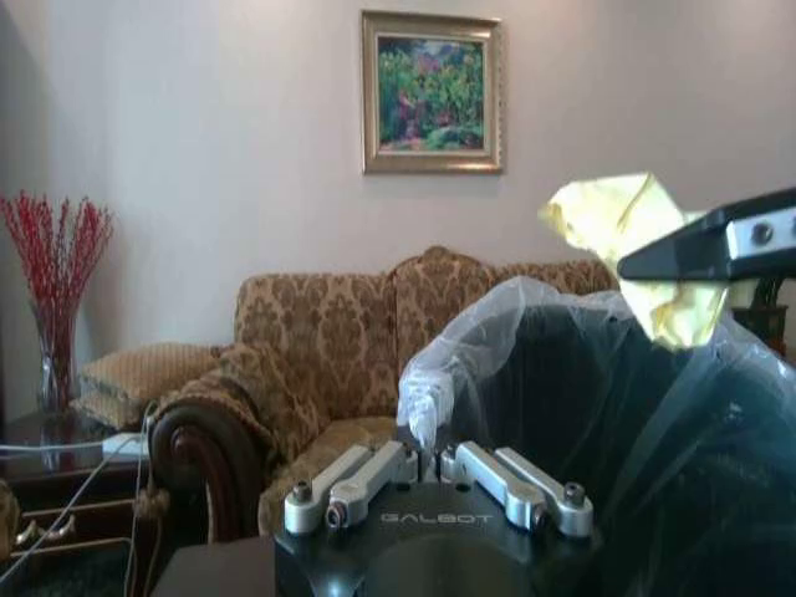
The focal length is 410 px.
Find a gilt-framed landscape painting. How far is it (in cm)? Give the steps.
Pixel: (434, 91)
Edge pixels: (362, 92), (503, 92)
Span in pixels = 503 − 362 = 141 px
Actual span ≈ 80.5 cm
Depth = focal length × actual span / span in pixels = 410 × 80.5 / 141 = 234.1 cm
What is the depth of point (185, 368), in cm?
168.1
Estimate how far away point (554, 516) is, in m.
0.145
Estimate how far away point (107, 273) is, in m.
2.032
